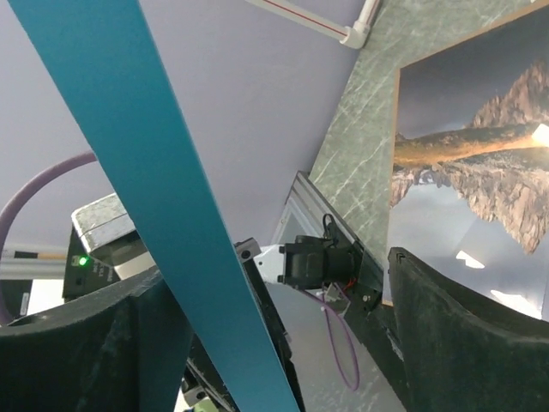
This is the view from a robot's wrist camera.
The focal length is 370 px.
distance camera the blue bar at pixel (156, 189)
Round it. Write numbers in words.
Nine centimetres.
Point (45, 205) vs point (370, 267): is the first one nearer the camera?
No.
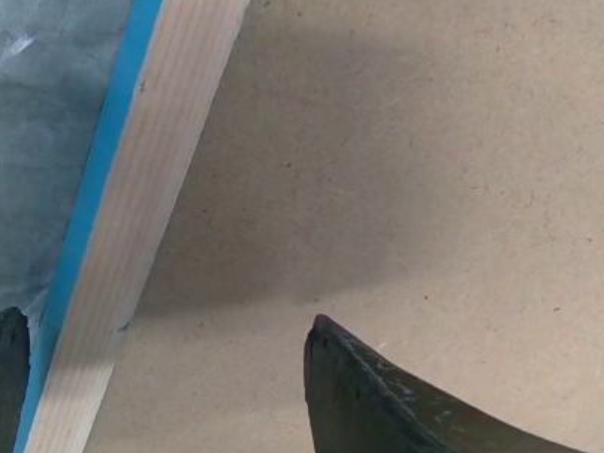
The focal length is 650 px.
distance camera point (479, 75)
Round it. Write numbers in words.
Fifteen centimetres.
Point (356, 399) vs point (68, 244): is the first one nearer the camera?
Yes.
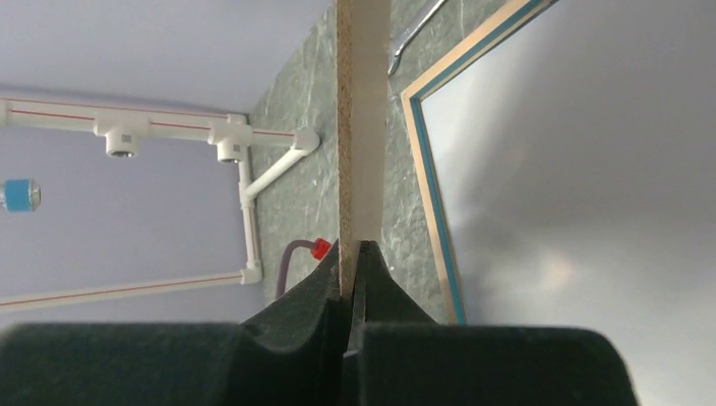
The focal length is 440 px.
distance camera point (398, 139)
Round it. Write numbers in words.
Fifty-seven centimetres.
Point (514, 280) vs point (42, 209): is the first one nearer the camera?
Yes.
